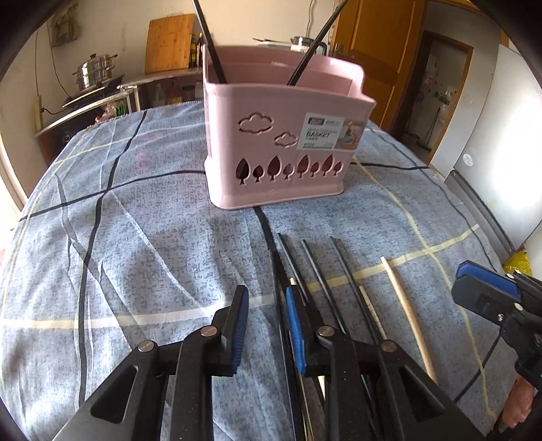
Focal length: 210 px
Prompt: depth from camera for the spot at [188, 84]
1: 63.8 centimetres 2: 101.9 centimetres
Response: 2

Prompt: depth from camera for the spot at [396, 301]
1: 22.0 centimetres 2: 52.3 centimetres 3: 14.3 centimetres 4: 33.9 centimetres
Response: 3

Prompt: depth from camera for the spot at [428, 321]
1: 6.3 centimetres 2: 13.1 centimetres
Response: 2

Prompt: depth from camera for the spot at [129, 88]
1: 20.9 centimetres 2: 67.2 centimetres 3: 37.4 centimetres
Response: 2

Prompt: depth from camera for the spot at [213, 321]
1: 26.8 centimetres 2: 15.4 centimetres 3: 8.8 centimetres 4: 46.7 centimetres
Response: 3

Prompt: depth from camera for the spot at [252, 412]
1: 5.9 centimetres 2: 3.9 centimetres 3: 2.6 centimetres 4: 8.8 centimetres
Response: 4

Prompt: Can you tell how far the spot at [294, 412] is from the camera?
1: 2.1 centimetres 2: 5.5 centimetres 3: 9.0 centimetres 4: 3.4 centimetres
Response: 3

